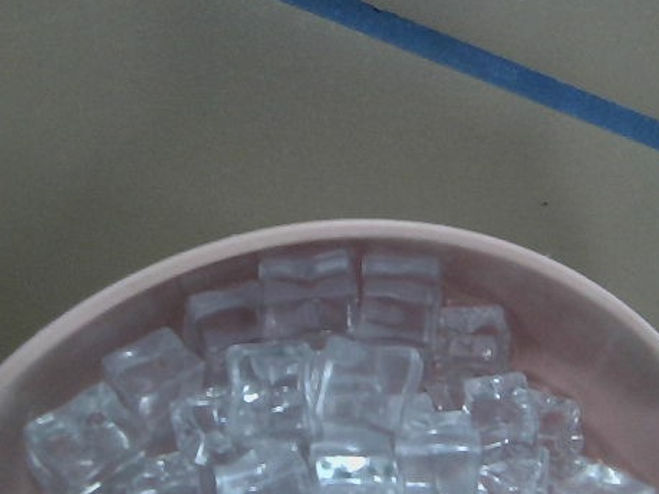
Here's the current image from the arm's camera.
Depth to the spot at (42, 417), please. 0.170 m
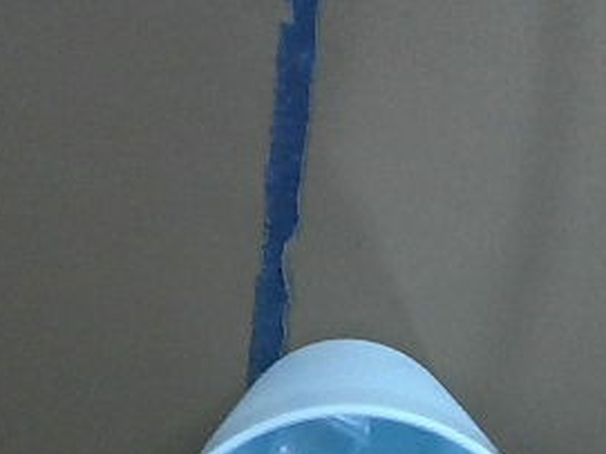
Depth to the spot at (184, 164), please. 0.255 m
